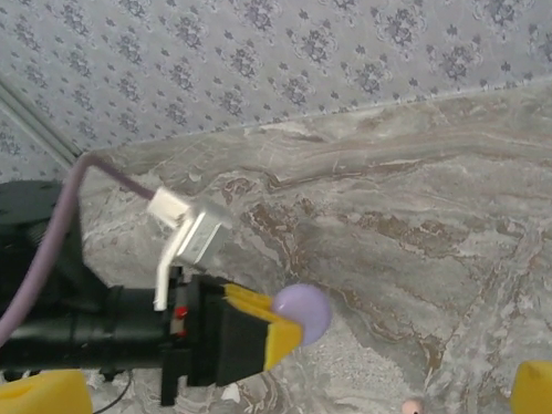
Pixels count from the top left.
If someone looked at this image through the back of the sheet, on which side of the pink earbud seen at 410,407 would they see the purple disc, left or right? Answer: right
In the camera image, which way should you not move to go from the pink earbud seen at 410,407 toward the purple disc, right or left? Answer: right
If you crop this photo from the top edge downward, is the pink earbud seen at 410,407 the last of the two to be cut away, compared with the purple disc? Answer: yes
